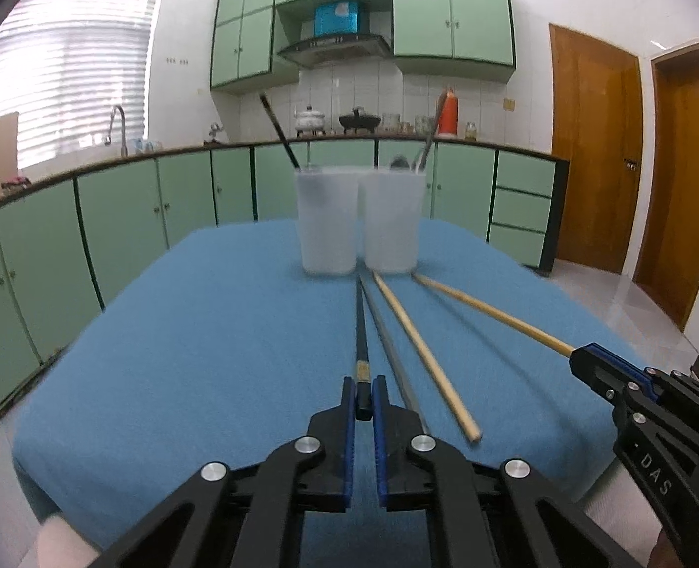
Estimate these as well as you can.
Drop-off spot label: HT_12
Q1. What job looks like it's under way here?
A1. It looks like chopstick-like sticks are being picked up, probably to sort them into the white cups.

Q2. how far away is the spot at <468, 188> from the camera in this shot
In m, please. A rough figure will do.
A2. 1.7

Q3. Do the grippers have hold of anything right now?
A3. The gripper on the right holds a light wooden stick, and the middle one has its jaws at the end of a dark stick.

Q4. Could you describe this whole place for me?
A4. This is a kitchen with pale green cabinets, a dark-edged counter, a range hood and wooden doors. In front is a table with a blue cover, holding two white containers with sticks in them and more sticks lying nearby. Black gripper parts reach in from the bottom and the right.

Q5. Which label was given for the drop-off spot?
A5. HT_12

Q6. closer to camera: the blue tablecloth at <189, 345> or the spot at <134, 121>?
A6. blue tablecloth at <189, 345>

